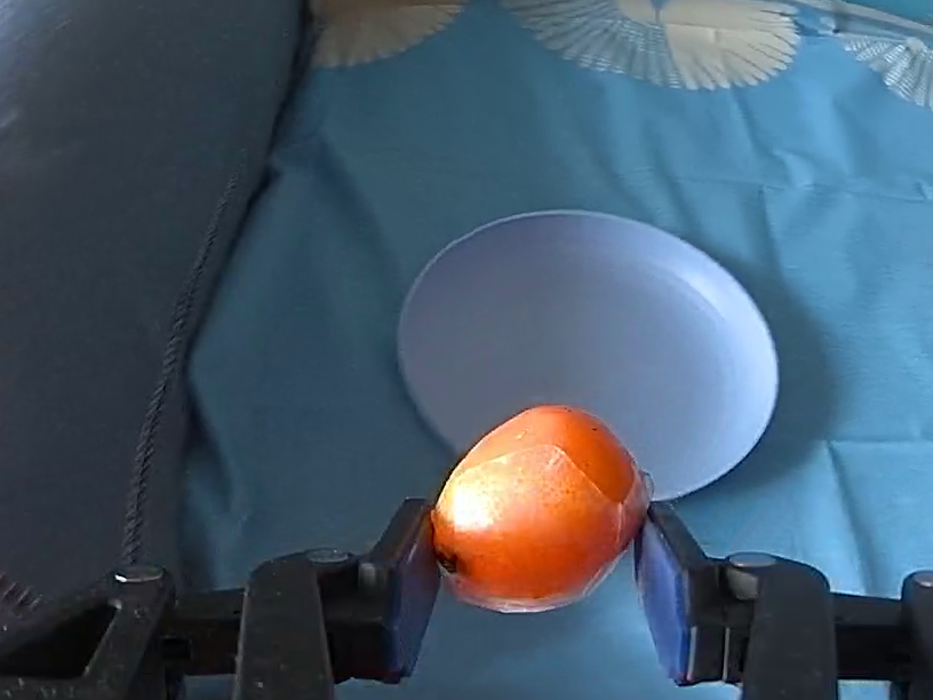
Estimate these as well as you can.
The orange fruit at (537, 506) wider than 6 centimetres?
no
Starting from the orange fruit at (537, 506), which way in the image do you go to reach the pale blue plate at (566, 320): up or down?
up
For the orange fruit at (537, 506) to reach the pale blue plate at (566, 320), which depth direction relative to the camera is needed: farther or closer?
farther
